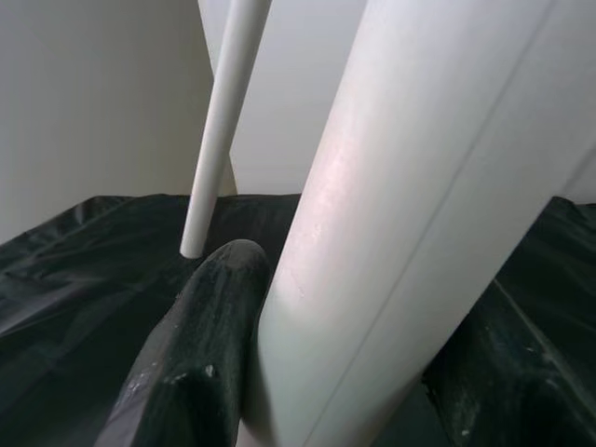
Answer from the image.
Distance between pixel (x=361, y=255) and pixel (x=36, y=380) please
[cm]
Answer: 27.7 centimetres
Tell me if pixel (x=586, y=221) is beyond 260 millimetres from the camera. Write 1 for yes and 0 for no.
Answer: 1
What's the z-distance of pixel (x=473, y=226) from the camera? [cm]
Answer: 5.5 centimetres
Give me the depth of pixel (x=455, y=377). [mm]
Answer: 62 millimetres
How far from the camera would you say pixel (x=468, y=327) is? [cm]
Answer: 6.1 centimetres
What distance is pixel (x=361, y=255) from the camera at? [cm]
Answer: 5.7 centimetres
